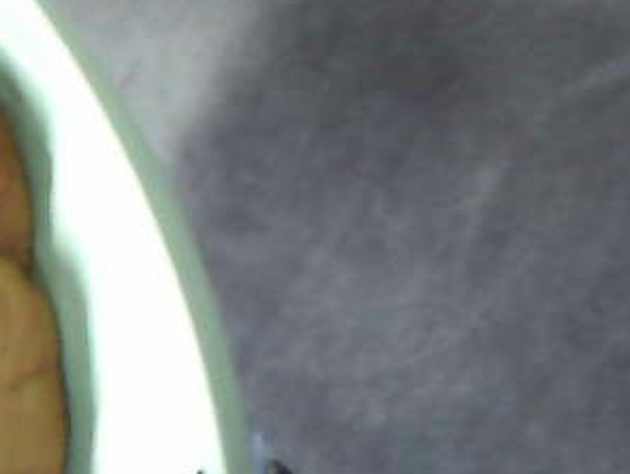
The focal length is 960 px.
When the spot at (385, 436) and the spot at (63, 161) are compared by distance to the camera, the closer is the spot at (63, 161).
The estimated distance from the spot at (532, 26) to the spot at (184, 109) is 11.6 centimetres.
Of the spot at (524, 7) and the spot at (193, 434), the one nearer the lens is the spot at (193, 434).
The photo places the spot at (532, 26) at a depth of 27.9 centimetres.
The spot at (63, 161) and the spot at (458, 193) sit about 15.1 centimetres from each other.
